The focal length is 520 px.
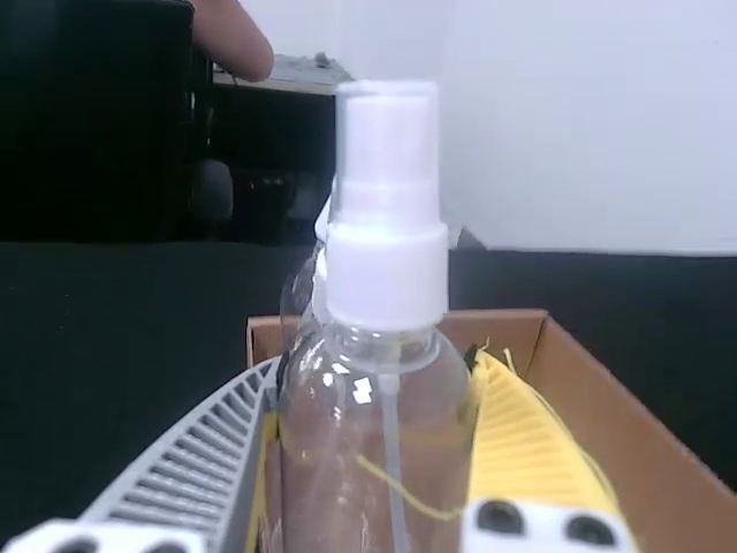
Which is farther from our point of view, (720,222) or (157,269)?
(720,222)

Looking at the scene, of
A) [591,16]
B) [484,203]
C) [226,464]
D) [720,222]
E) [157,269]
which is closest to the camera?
[226,464]

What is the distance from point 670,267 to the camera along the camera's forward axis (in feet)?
1.75

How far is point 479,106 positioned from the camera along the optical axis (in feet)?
4.46

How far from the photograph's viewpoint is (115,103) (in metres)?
0.53

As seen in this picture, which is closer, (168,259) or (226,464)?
(226,464)

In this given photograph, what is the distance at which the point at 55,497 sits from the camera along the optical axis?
0.21 m

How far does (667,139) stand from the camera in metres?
0.85

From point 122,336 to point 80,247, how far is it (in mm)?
125

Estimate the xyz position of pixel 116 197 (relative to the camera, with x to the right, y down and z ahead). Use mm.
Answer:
(-261, -81, 575)

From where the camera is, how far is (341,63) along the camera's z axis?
1825 mm

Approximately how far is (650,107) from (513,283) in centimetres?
62.5

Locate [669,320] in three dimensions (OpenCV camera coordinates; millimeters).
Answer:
(259, 41, 433)

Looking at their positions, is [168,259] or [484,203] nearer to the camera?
[168,259]

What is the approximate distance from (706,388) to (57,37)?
1.996ft

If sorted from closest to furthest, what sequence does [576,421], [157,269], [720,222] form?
[576,421], [157,269], [720,222]

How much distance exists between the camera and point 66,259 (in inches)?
14.79

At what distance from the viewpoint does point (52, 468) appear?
22.3 centimetres

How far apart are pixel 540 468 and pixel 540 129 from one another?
1.16 metres

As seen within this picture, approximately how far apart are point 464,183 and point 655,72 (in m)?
0.62

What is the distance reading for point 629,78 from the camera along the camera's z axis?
0.92 m

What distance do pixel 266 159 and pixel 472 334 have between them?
1.43m

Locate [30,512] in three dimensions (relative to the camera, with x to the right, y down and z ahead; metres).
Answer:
(-0.127, 0.094, 0.204)
